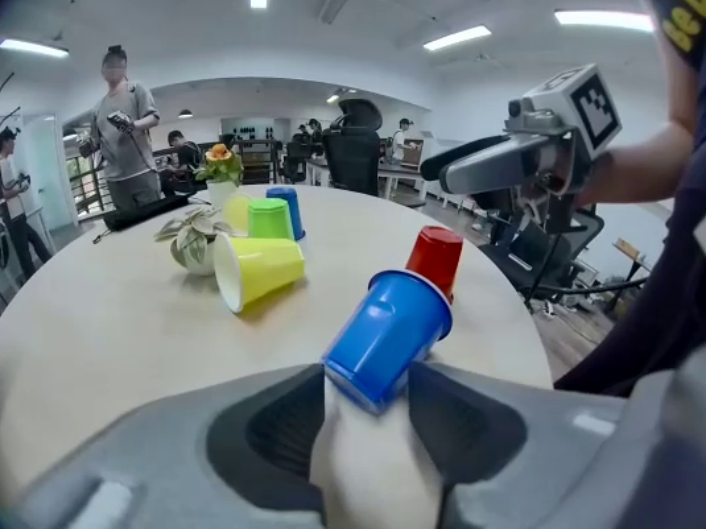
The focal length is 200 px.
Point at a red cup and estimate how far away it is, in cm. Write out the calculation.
Position in the image: (436, 256)
Edge pixels: (412, 251), (456, 269)
Apparent size = sqrt((456 - 412)^2 + (269 - 251)^2) = 48 px
True size ≈ 5.0 cm
Distance from the camera = focal length * true size / apparent size = 200 * 5.0 / 48 = 20.8 cm
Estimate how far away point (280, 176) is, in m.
3.421
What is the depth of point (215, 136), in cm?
322.8
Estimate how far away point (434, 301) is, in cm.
13.5
